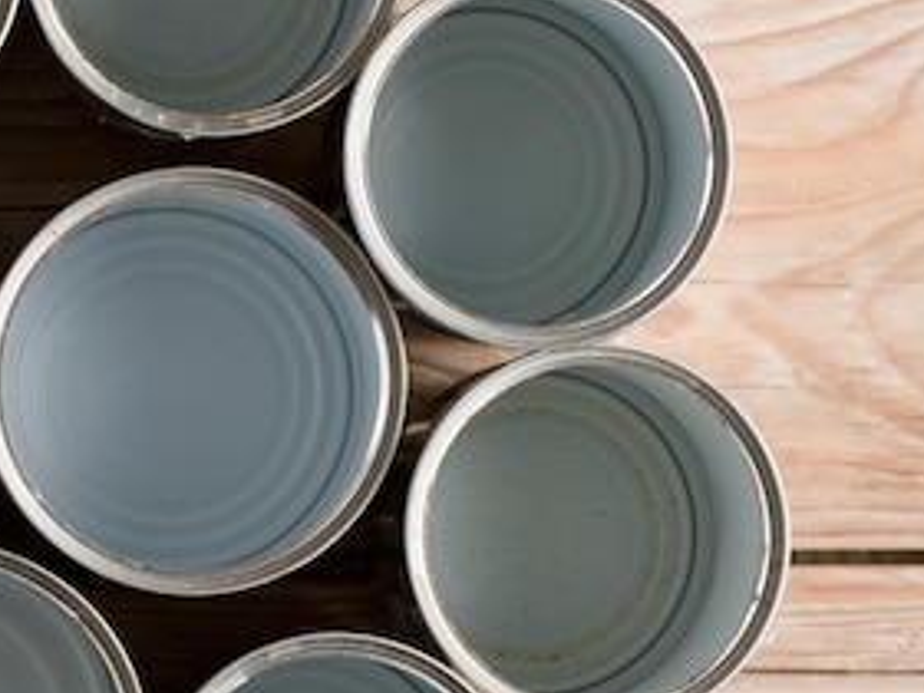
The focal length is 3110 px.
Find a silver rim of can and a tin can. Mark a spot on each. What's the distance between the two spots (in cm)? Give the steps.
Silver rim of can: pixel (196, 575), depth ≈ 53.5 cm
Tin can: pixel (193, 381), depth ≈ 56.8 cm
Offset across the image ≈ 3.6 cm
Depth offset = 56.8 − 53.5 = 3.3 cm
Total distance = √(offset across the image² + depth offset²) = √(3.6² + 3.3²) = 4.9 cm
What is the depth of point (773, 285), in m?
0.604
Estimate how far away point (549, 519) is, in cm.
58.3
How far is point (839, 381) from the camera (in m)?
0.605
